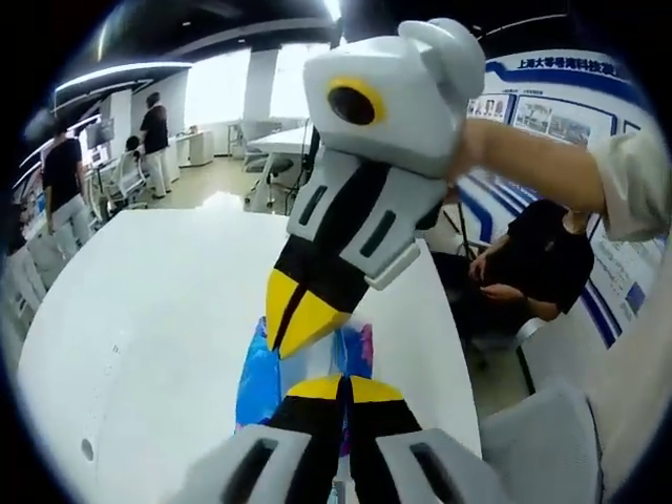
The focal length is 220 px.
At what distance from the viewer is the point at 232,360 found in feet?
0.868

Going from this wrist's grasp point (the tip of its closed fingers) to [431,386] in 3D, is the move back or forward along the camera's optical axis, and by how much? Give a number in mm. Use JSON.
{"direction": "forward", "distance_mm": 155}

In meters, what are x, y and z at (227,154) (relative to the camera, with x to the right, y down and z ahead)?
(-2.318, -2.299, 3.389)

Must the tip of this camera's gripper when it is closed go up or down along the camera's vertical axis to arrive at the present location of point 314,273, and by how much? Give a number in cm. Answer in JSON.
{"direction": "up", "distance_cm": 5.0}

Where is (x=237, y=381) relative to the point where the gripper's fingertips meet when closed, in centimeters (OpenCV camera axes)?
(-14.2, 9.3, 11.9)

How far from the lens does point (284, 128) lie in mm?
3217

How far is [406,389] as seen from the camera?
0.274m

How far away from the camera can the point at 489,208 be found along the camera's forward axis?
5.687 feet

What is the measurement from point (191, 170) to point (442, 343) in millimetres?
4383

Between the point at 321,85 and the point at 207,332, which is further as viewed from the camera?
the point at 207,332

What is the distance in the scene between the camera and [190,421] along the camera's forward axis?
0.592 feet

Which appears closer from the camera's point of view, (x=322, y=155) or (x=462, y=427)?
(x=322, y=155)

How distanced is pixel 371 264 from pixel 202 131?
4490mm

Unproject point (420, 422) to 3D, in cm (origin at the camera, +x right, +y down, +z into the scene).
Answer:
(9.9, 20.0, 23.6)

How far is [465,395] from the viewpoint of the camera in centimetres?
26.9

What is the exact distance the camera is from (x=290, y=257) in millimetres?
115

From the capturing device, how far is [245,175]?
9.098 ft

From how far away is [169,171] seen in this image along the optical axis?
83.56 inches

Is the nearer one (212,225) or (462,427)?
(462,427)

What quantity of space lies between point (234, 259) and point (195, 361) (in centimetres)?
23.3

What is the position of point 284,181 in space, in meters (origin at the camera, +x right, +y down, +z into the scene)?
(-0.710, -1.043, 2.283)

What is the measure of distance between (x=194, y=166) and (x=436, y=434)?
4656 mm

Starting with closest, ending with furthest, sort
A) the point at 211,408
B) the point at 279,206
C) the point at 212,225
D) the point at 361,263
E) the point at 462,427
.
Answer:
the point at 361,263, the point at 211,408, the point at 462,427, the point at 212,225, the point at 279,206

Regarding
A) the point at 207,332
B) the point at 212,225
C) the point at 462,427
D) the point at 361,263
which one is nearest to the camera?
the point at 361,263

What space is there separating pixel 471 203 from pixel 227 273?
2359 mm

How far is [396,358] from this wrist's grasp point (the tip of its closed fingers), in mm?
217

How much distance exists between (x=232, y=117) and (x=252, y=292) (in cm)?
439.4
